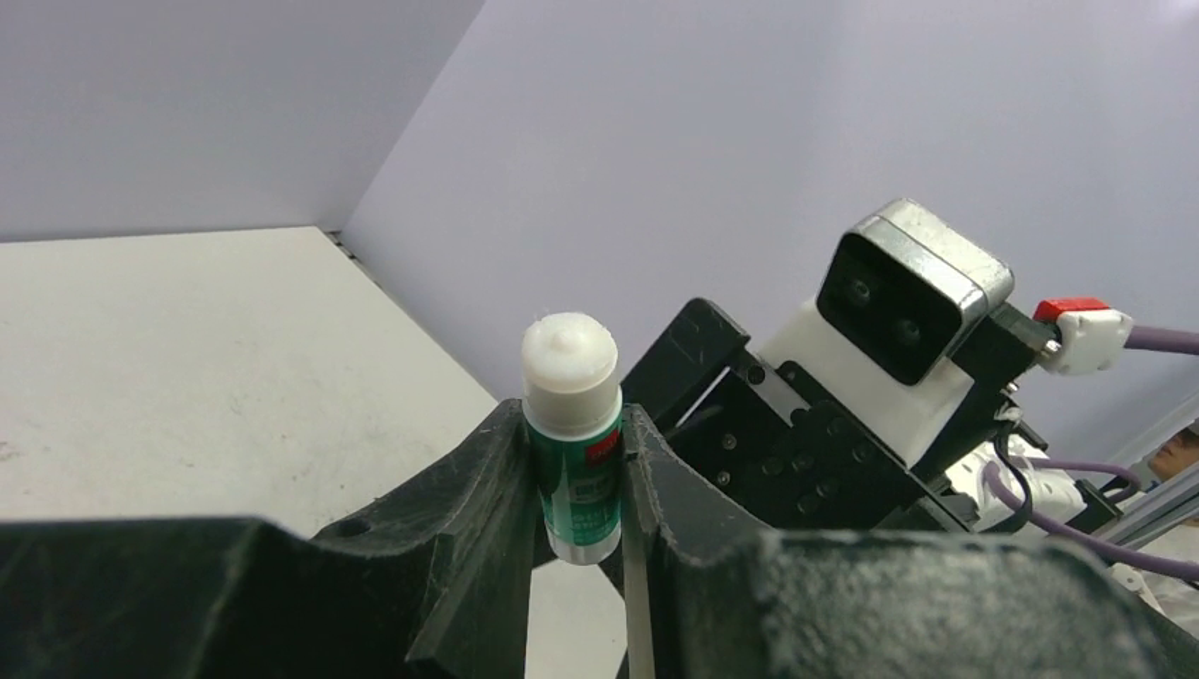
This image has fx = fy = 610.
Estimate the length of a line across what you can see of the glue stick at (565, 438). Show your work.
Real size ≈ 1.8 cm
Edge pixels: (530, 439), (620, 437)
Size in pixels = sqrt((620 - 530)^2 + (439 - 437)^2) = 90 px
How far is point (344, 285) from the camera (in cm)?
84.6
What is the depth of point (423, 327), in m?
0.962
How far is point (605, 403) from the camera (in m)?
0.113
